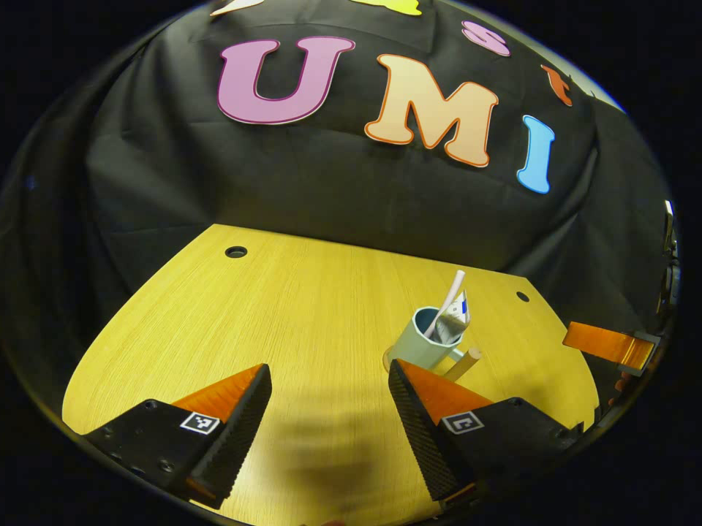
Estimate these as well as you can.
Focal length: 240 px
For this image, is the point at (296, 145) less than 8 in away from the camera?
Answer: no
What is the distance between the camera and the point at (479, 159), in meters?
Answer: 0.494 m
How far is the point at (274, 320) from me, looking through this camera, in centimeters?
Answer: 36.4 cm
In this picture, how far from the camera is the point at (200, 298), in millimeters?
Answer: 359 mm
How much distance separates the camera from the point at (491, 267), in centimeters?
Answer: 72.1 cm
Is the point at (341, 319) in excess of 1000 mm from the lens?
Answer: no
